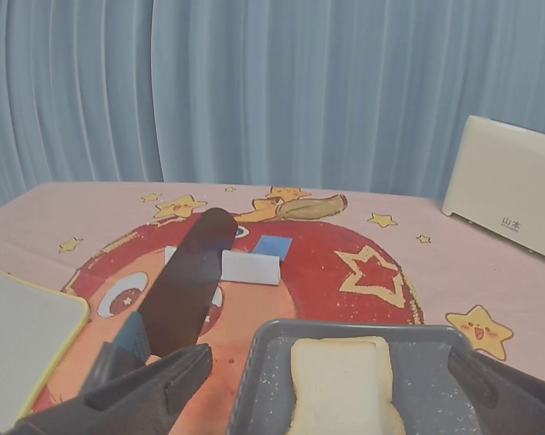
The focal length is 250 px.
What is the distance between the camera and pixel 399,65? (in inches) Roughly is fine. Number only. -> 27
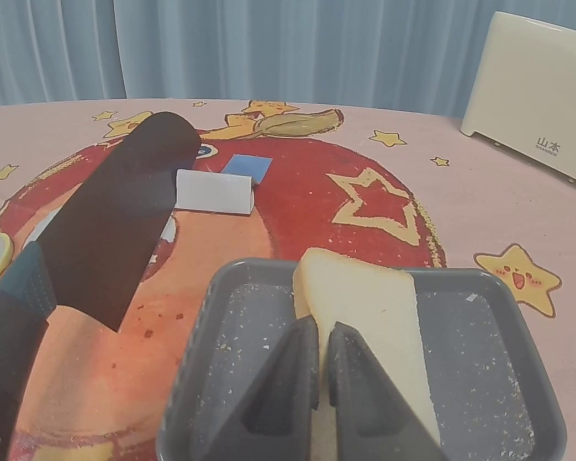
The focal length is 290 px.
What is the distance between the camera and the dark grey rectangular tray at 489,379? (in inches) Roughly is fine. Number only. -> 4
